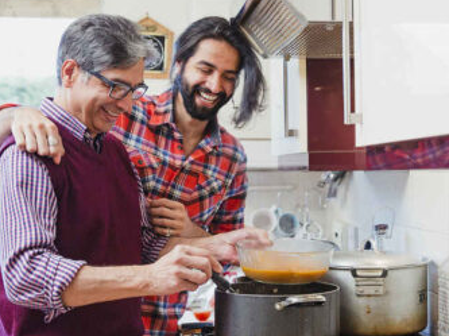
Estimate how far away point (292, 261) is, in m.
1.76
